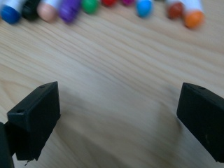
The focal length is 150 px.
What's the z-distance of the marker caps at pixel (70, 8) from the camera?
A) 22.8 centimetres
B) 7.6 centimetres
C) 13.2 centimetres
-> C) 13.2 centimetres
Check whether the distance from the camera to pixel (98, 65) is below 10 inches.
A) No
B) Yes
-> B) Yes
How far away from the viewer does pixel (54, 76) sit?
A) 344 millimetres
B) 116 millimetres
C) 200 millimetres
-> B) 116 millimetres
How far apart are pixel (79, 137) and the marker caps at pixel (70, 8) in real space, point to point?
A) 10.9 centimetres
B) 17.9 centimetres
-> A) 10.9 centimetres
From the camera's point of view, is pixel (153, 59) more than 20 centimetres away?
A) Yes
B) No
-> B) No
